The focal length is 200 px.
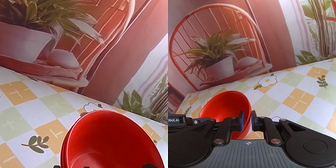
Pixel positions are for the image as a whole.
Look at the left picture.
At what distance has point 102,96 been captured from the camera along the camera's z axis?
0.601 meters

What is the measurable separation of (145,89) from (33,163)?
0.449 m

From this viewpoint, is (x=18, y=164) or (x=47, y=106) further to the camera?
(x=47, y=106)

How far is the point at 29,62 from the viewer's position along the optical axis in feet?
1.531

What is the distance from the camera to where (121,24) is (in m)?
0.445

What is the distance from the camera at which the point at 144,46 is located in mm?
504

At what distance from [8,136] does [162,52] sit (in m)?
0.448

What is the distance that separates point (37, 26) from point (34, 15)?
0.029m

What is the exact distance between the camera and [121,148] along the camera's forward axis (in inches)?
7.83

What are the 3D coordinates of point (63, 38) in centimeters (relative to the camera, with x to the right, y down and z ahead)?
(-4.7, -10.7, 45.5)

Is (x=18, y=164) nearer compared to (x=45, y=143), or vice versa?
(x=18, y=164)

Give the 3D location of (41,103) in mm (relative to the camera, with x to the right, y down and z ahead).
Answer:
(-78, 35, 360)

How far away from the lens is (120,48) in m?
0.500

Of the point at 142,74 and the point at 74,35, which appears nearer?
the point at 74,35

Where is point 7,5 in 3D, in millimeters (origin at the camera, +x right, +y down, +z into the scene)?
(-147, -165, 363)

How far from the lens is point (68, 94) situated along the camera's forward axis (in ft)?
1.393

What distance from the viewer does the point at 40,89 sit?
0.390m

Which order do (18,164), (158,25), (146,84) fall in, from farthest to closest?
(146,84)
(158,25)
(18,164)

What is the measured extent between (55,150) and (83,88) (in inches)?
11.23

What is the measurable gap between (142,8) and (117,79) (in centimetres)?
22.4

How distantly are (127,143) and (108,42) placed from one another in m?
0.327

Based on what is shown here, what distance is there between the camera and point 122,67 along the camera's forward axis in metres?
0.545

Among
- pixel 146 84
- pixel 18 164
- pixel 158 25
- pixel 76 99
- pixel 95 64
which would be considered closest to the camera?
pixel 18 164
